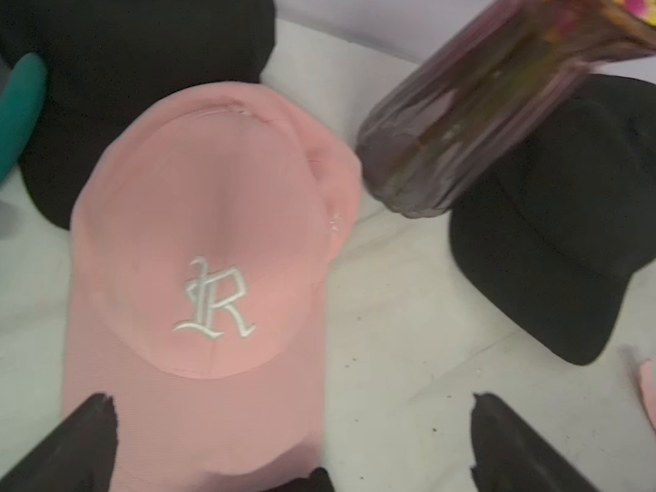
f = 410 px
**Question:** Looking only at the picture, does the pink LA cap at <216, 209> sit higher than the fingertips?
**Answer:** Yes.

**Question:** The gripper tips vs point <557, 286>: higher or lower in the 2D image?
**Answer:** The gripper tips are lower in the 2D image.

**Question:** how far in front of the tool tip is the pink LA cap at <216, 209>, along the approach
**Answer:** 13.5 cm or so.

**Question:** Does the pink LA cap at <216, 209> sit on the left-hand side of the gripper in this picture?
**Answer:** yes

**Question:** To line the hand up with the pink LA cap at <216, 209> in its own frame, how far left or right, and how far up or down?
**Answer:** It's 4.6 cm left and 2.6 cm down in the gripper's frame.

